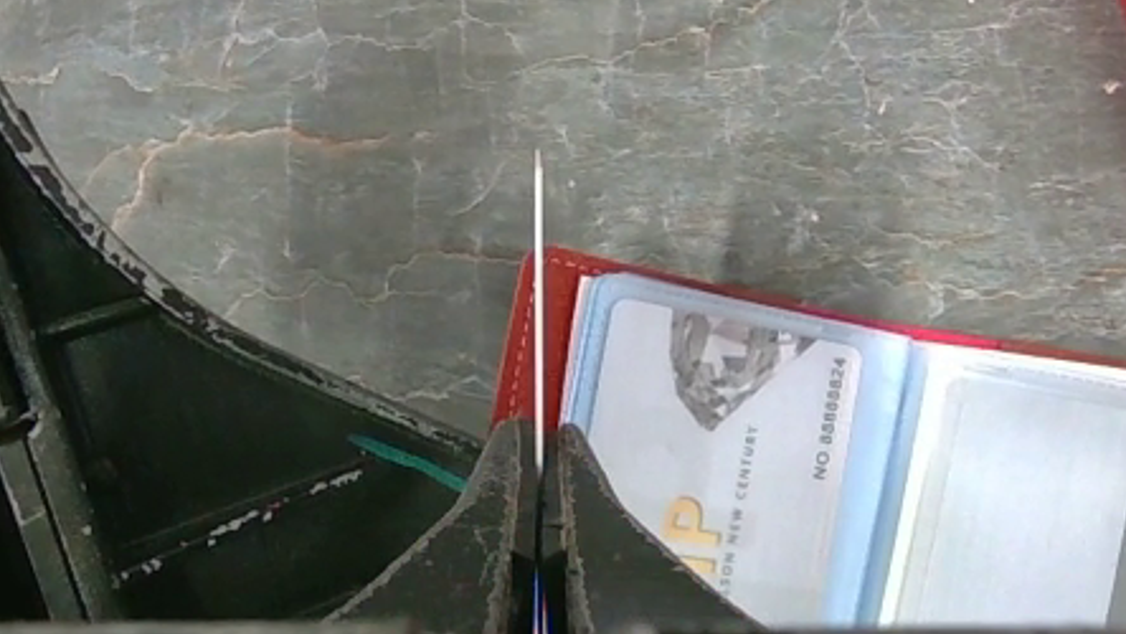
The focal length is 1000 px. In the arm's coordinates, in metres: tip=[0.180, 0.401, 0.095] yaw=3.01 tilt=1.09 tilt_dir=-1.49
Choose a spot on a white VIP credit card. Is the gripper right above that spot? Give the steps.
White VIP credit card: pixel (736, 419)
Where the gripper would land: (652, 463)
Gap right in the image ≈ 0.017 m
Gap up in the image ≈ 0.008 m
Image right, in the arm's axes = (cos(yaw), sin(yaw)) = (cos(3.01), sin(3.01)) = (-0.991, 0.131)
Image up, in the arm's axes = (-sin(yaw), cos(yaw)) = (-0.131, -0.991)
Move = gap right × image right + gap up × image up = 0.017 × (-0.991, 0.131) + 0.008 × (-0.131, -0.991) = (-0.018, -0.006) m
New position = tip + move = (0.180, 0.401) + (-0.018, -0.006) = (0.162, 0.395) m
Distance to move = √((-0.018)² + (-0.006)²) = 0.019 m
Lined up (within 0.02 m)? 0.019 < 0.02, so yes
